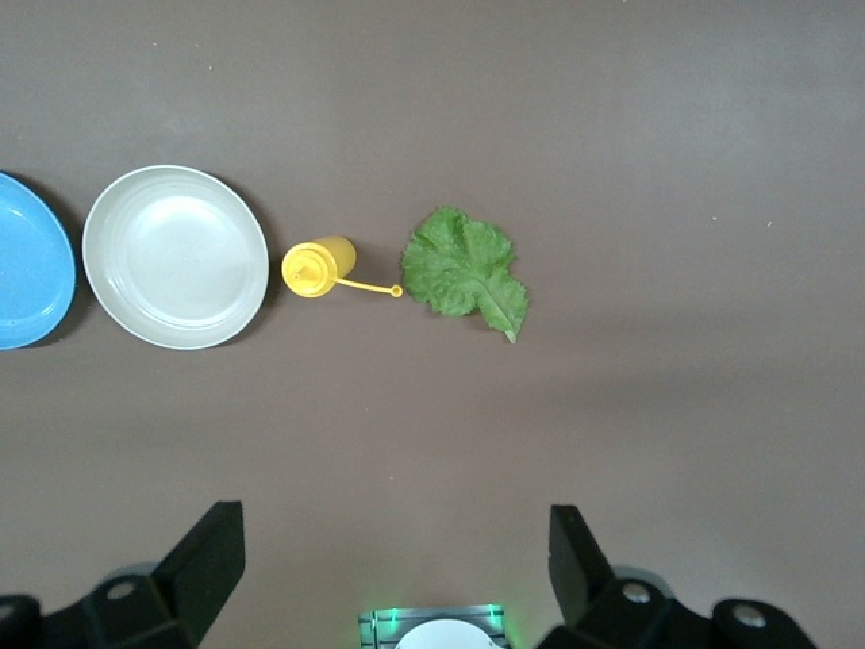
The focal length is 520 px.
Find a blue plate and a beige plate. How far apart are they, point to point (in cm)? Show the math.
Blue plate: at (27, 264), depth ≈ 56.1 cm
Beige plate: at (177, 258), depth ≈ 57.9 cm
Gap in the image plane ≈ 15.5 cm
Depth gap = 57.9 − 56.1 = 1.8 cm
Distance = √(gap in the image plane² + depth gap²) = √(15.5² + 1.8²) = 15.6 cm
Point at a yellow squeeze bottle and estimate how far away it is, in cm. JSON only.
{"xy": [319, 267], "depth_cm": 43.8}
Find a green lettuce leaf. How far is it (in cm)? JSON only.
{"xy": [462, 264], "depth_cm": 57.9}
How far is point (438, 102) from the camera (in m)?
0.550
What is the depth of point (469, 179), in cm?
57.0
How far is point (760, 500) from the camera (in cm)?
67.5
